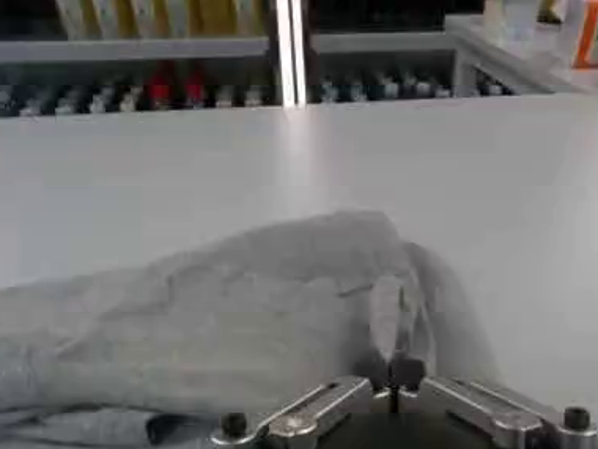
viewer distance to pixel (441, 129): 0.48 m
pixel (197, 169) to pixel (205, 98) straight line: 0.96 m
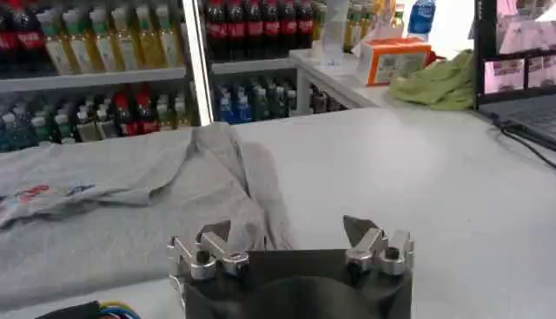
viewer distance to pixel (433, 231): 0.28 m
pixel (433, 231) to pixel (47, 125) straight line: 1.32 m
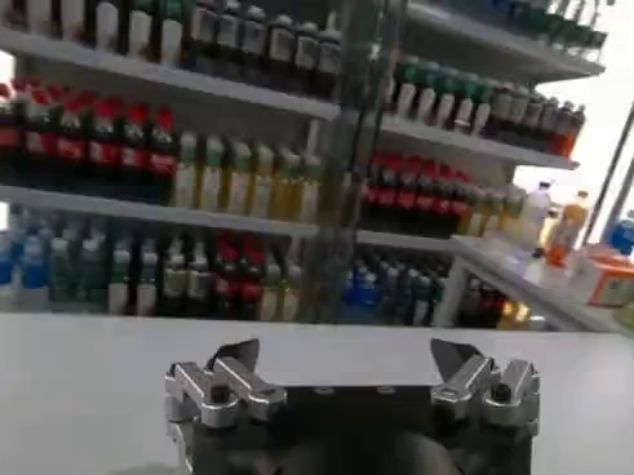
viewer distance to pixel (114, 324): 0.46 m
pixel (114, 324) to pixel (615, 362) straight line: 0.71 m
